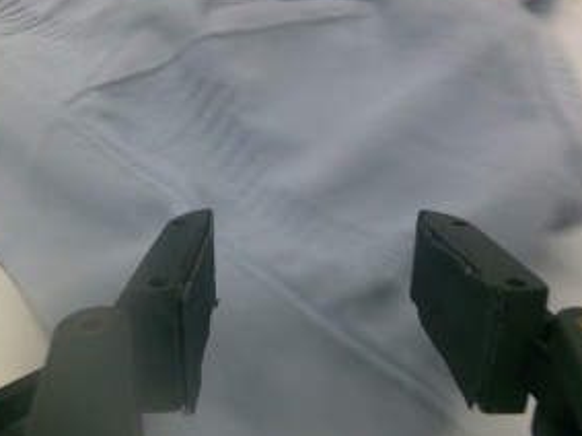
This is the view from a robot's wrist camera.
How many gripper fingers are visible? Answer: Two fingers.
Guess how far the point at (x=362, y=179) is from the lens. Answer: 158 mm.
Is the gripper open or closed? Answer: It is open.
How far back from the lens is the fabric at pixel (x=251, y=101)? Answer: 183 mm.
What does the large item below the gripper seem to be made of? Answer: It seems to be made of soft, thin woven or knit fabric.
